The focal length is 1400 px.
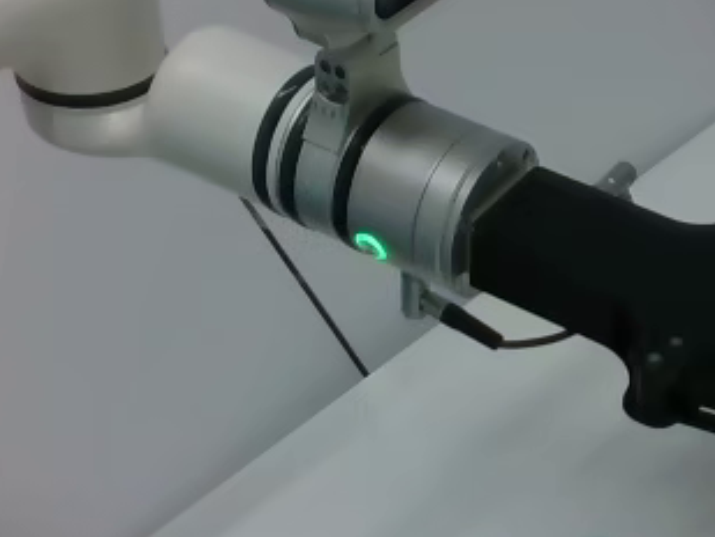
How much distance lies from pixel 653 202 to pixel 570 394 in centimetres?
23.4

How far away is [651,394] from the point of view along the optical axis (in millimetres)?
402

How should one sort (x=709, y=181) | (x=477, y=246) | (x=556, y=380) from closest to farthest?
1. (x=477, y=246)
2. (x=556, y=380)
3. (x=709, y=181)

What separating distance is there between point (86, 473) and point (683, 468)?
17.31 inches

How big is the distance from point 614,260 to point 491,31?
513 mm

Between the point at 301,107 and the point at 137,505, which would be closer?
the point at 301,107

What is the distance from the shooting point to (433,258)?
1.432 ft

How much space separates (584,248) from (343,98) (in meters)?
0.089

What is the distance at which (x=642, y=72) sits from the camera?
3.060 ft

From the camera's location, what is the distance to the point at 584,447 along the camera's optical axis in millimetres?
607

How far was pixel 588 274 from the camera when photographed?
415mm

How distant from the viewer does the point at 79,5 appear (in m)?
0.468

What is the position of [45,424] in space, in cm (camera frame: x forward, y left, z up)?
(85.7, 18.3, -9.3)

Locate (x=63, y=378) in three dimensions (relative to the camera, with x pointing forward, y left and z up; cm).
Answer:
(85.8, 17.3, -6.6)

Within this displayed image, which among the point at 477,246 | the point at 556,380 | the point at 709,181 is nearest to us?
the point at 477,246

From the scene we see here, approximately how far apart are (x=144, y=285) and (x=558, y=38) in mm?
310

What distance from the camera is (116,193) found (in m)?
0.861

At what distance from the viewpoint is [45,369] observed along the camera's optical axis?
855 mm

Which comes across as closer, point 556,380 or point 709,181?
point 556,380

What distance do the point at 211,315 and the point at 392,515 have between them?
9.91 inches

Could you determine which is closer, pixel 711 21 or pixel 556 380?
pixel 556 380

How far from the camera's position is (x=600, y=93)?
0.928 metres

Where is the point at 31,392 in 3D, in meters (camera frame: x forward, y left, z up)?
(0.854, 0.190, -0.073)
